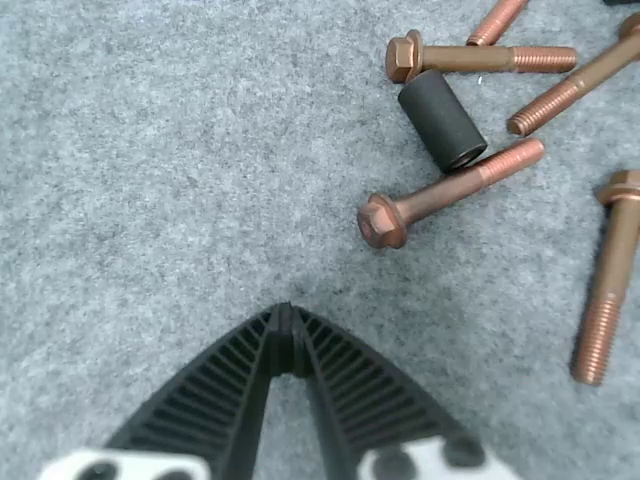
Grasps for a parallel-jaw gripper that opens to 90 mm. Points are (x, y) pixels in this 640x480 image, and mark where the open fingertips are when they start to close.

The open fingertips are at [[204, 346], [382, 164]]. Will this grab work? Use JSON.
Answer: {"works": false, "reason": "slips"}

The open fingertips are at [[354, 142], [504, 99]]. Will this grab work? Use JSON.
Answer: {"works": true}

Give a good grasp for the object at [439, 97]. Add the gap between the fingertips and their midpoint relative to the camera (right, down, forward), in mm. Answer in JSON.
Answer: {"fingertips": [[334, 263], [480, 91]], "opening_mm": 89, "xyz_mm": [34, -25, 165]}

